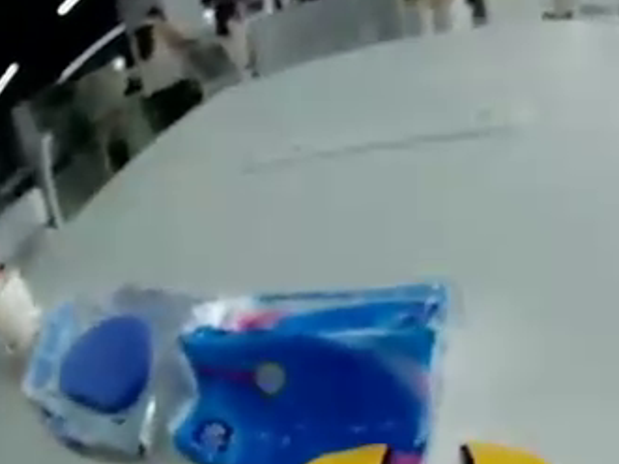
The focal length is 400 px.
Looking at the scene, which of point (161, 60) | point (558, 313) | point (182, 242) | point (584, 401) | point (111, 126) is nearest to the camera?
point (584, 401)

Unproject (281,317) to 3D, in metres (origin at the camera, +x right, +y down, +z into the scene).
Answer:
(-0.016, 0.045, 0.209)

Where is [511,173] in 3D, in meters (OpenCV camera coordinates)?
(0.140, -0.044, 0.252)

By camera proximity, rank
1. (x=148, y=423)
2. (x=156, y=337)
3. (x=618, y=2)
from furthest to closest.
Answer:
(x=618, y=2) → (x=156, y=337) → (x=148, y=423)

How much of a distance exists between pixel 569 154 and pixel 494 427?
0.218 meters

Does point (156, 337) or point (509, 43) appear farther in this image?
point (509, 43)

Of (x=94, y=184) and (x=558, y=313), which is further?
(x=94, y=184)

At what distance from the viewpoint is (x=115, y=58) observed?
3.358m

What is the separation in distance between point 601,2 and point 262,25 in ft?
8.436

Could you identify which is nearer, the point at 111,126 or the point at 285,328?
the point at 285,328

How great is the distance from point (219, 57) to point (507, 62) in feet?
8.811

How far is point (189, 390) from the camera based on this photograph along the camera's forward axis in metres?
0.197

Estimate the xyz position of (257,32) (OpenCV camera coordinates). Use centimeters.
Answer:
(-17.7, -56.2, 103.0)

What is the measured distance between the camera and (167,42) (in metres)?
2.946

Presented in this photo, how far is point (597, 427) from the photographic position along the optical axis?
0.103 metres

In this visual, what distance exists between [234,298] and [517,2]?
3.087 meters

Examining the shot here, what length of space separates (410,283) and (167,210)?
0.334 metres

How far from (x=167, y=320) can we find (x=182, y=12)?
374.3 cm

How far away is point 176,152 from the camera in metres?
0.669

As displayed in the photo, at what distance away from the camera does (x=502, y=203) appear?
0.230 m

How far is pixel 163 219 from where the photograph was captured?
428mm

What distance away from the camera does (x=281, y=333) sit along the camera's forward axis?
175 millimetres

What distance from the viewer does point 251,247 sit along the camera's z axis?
0.301 meters
